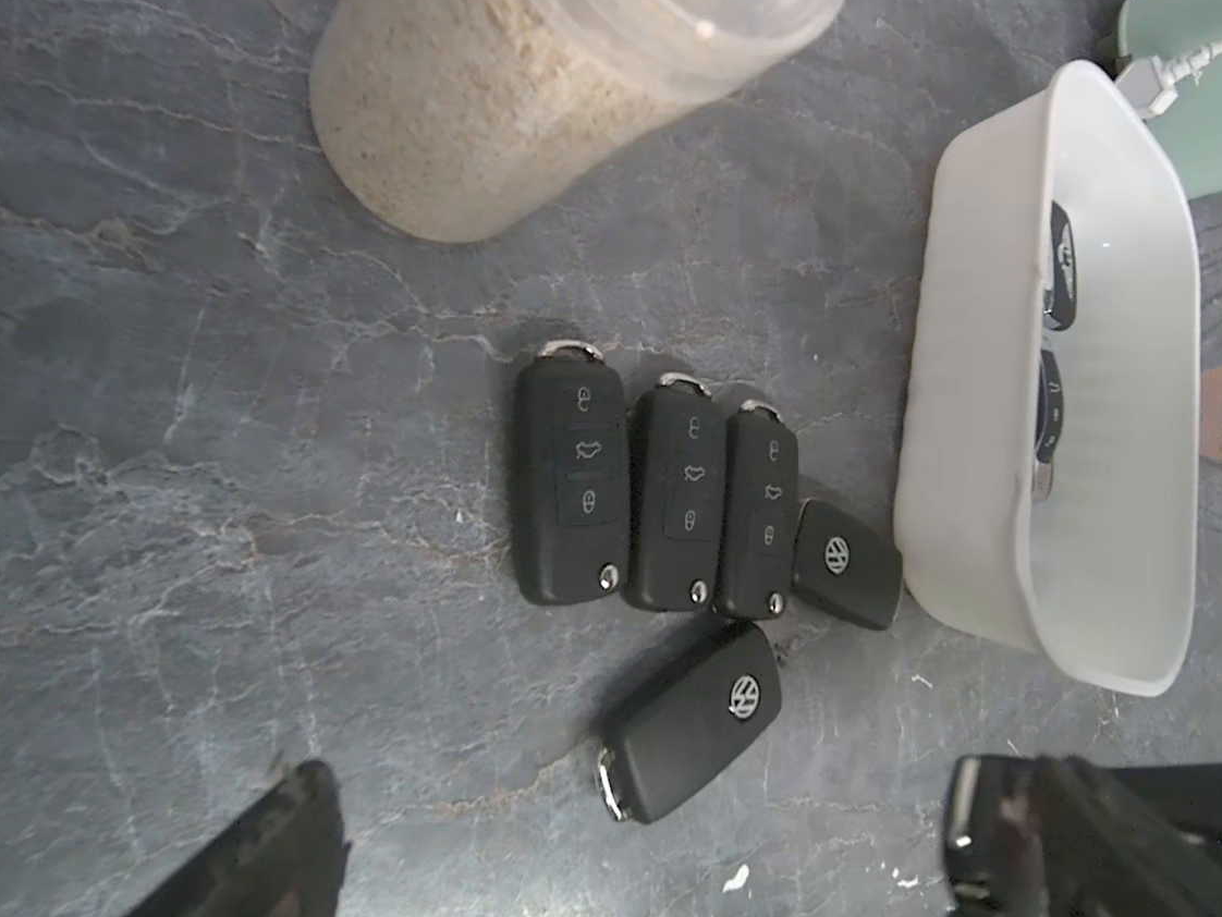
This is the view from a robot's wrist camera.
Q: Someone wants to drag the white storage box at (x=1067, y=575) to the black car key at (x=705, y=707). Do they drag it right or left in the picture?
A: left
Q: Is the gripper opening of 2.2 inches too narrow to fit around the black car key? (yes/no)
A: no
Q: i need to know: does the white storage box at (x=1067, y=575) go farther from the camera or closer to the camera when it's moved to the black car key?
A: closer
